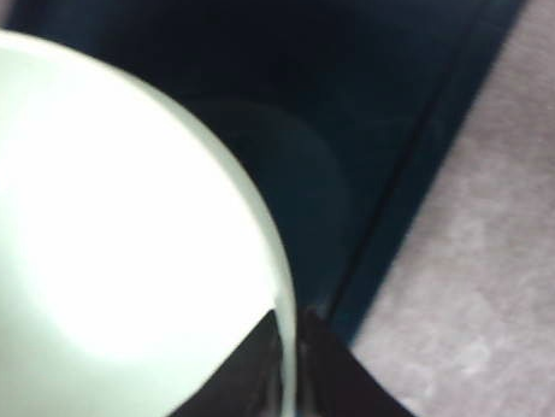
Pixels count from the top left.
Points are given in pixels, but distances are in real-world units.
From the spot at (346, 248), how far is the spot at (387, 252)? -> approx. 13 mm
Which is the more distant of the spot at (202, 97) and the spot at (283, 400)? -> the spot at (202, 97)
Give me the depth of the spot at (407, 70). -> approx. 171 mm
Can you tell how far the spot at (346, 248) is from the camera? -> approx. 181 mm
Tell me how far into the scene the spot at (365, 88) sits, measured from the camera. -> approx. 174 mm
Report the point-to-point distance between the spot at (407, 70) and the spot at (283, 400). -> approx. 109 mm
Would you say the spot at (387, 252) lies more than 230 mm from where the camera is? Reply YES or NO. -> NO
